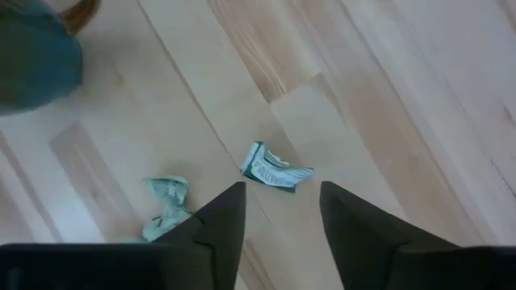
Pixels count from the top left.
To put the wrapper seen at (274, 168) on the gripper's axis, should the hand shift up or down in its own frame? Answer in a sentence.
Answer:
To aim directly at the wrapper seen at (274, 168), the end effector must shift, in its own frame, down.
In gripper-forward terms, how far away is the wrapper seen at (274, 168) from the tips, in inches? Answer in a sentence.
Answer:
Depth-wise, along the approach, the wrapper seen at (274, 168) lies in front of the fingers by 2.7 inches.
